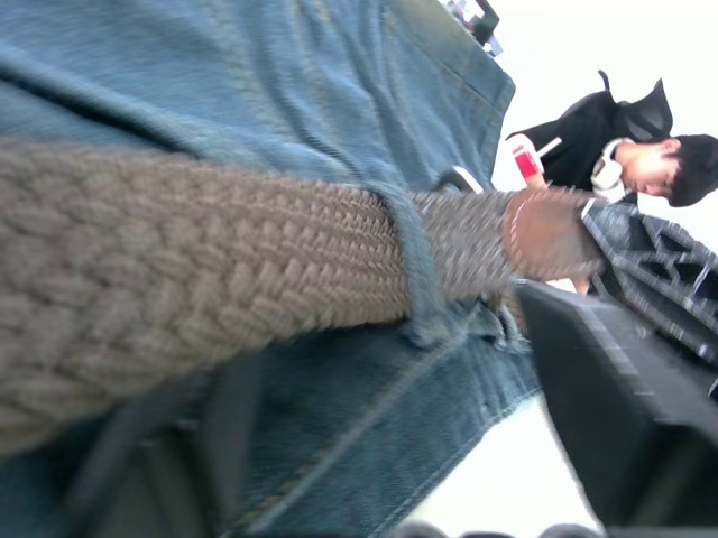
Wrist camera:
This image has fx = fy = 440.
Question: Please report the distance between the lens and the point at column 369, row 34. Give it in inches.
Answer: Around 10.0 inches.

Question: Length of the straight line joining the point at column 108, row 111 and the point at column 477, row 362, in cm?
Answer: roughly 13.6 centimeters

